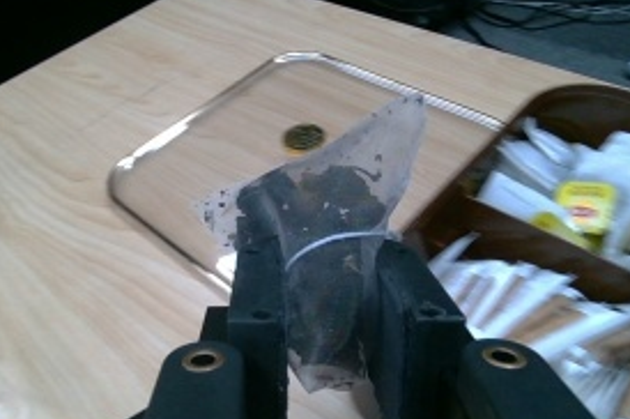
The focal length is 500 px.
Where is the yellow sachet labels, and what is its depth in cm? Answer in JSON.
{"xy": [587, 203], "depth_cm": 27.8}
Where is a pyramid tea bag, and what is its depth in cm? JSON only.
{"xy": [325, 235], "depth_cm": 10.1}
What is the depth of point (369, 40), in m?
0.502
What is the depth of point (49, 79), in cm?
52.8
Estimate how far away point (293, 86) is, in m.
0.465
